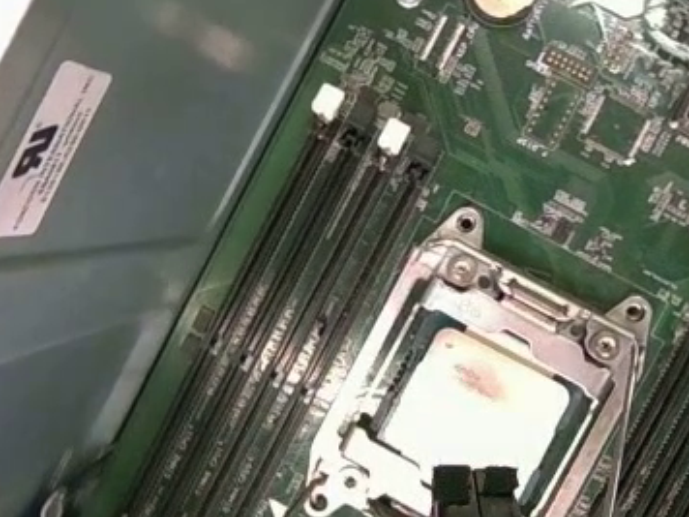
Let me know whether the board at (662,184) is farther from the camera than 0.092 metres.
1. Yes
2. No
1.
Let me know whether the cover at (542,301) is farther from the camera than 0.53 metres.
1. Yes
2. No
2.
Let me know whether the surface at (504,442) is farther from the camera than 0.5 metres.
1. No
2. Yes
1.
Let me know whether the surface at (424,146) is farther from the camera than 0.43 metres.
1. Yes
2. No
2.
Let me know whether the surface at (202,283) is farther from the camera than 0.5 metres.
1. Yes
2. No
2.
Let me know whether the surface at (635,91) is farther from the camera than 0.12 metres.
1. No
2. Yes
2.
